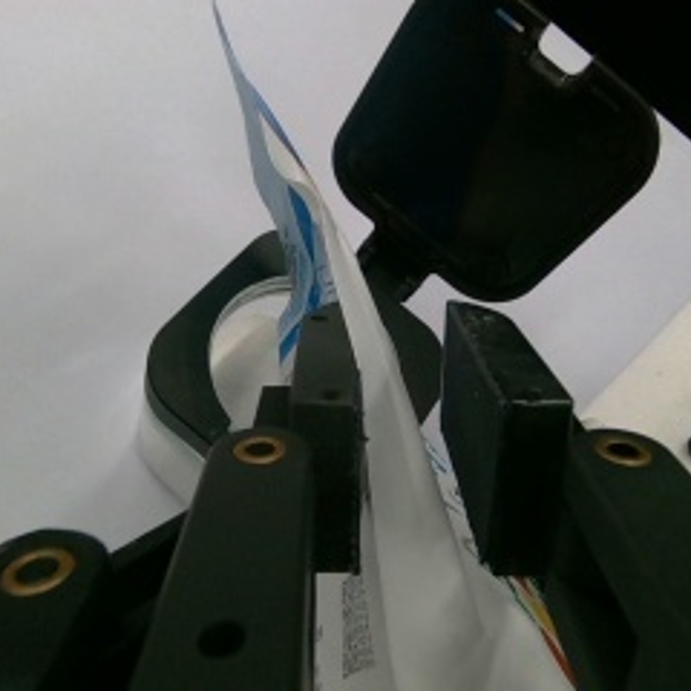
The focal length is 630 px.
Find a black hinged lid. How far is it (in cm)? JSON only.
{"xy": [493, 151], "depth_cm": 16.5}
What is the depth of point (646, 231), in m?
0.378
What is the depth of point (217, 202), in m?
0.288
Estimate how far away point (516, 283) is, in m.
0.184
